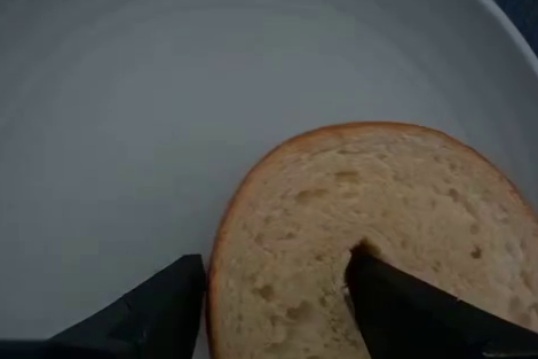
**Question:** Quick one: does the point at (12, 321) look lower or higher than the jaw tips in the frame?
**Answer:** lower

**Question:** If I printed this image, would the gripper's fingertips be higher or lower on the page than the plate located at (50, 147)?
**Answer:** lower

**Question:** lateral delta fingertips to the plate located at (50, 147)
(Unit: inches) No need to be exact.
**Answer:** left 3

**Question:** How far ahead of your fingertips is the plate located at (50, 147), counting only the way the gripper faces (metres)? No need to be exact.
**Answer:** 0.01

